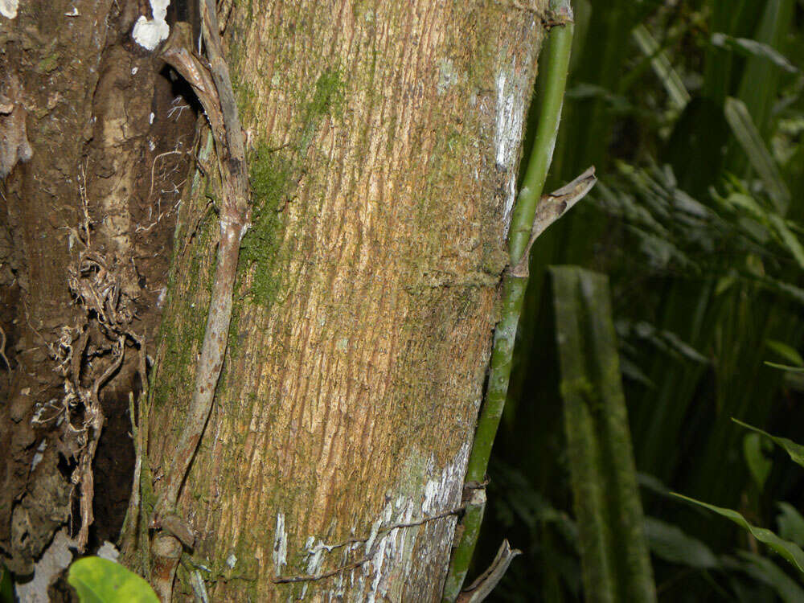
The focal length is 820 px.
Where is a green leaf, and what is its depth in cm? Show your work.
Pixel: (756, 151)
Opposite edges: (728, 97), (786, 209)
Size in pixels = sqrt((786 - 728)**2 + (209 - 97)**2) = 126 px
Physical size ~ 14.0 cm
Depth = focal length * physical size / size in pixels = 820 * 14.0 / 126 = 91.1 cm
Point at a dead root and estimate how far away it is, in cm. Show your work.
Pixel: (90, 358)
Opposite edges: (77, 545), (84, 175)
Size in pixels = sqrt((84 - 77)**2 + (545 - 175)**2) = 370 px
Physical size ~ 21.4 cm
Depth = focal length * physical size / size in pixels = 820 * 21.4 / 370 = 47.4 cm
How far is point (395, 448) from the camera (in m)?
0.439
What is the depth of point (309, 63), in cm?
41.7
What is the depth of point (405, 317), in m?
0.431
